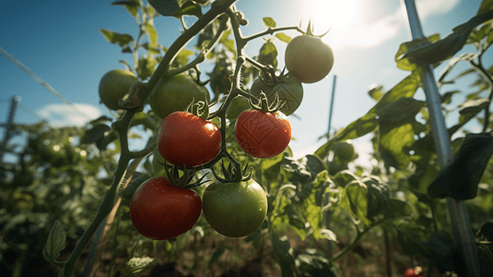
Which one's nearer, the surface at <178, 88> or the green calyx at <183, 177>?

The green calyx at <183, 177>.

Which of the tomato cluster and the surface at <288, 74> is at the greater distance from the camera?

The surface at <288, 74>.

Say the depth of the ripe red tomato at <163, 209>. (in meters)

Around 0.270 m.

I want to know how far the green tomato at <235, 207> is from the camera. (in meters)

Around 0.279 m.

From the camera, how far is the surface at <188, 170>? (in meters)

Around 0.287 m.

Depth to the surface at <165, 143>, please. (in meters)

Around 0.266 m.

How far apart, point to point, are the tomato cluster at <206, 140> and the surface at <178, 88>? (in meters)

Around 0.114 m.

